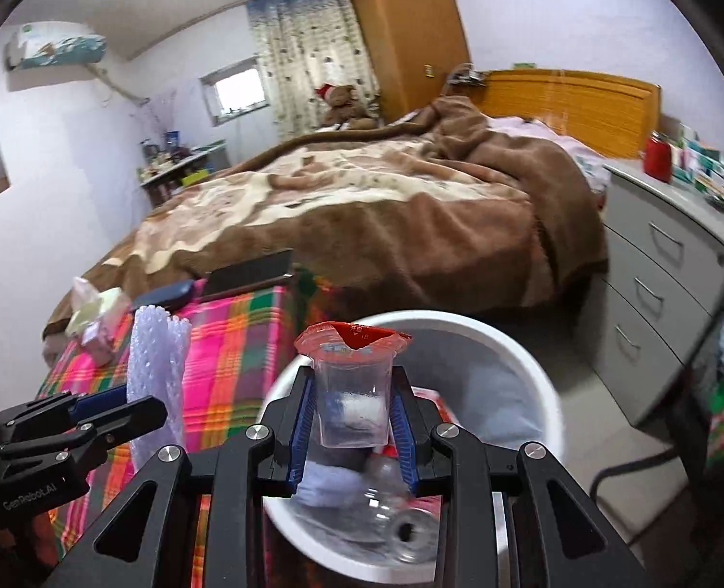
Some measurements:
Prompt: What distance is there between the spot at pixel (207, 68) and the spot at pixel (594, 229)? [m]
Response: approximately 2.873 m

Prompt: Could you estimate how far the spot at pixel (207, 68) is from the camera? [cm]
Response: approximately 174.7 cm

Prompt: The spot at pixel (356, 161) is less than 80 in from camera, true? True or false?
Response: true

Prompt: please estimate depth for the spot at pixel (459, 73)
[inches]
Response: approximately 53.1 in

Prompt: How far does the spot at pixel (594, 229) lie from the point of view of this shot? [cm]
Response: approximately 51.7 cm

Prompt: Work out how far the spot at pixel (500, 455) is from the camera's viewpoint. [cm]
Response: approximately 6.7 cm

